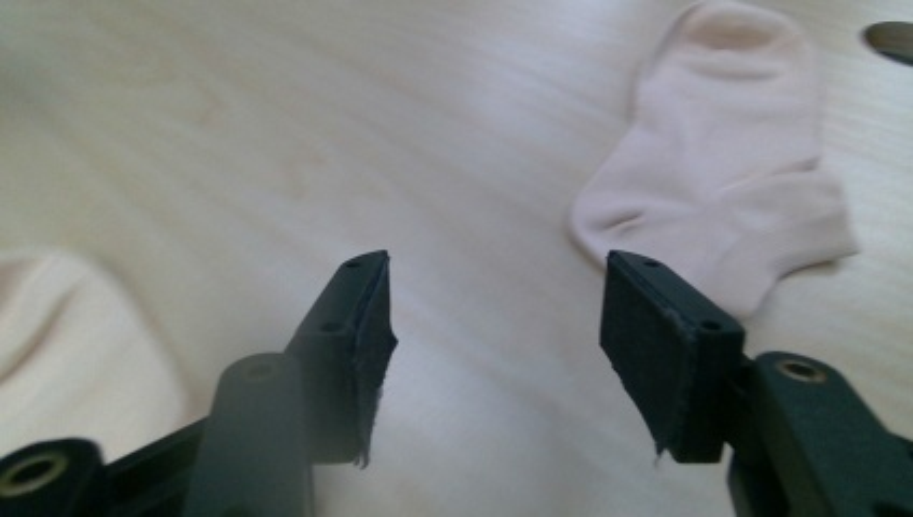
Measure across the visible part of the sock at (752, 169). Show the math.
Physical span ≈ 9.7 cm
Endpoints: (635, 110), (846, 217)
Span in the image = √((846 - 635)² + (217 - 110)²) = 237 px
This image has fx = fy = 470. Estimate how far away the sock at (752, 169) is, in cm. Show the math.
Depth = focal length × physical span / span in the image = 470 × 9.7 / 237 = 19.2 cm
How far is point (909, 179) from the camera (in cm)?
19.2
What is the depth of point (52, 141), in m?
0.236
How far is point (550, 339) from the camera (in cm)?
15.7
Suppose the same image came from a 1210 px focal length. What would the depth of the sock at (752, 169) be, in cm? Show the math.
Depth = focal length × physical span / span in the image = 1210 × 9.7 / 237 = 49.5 cm
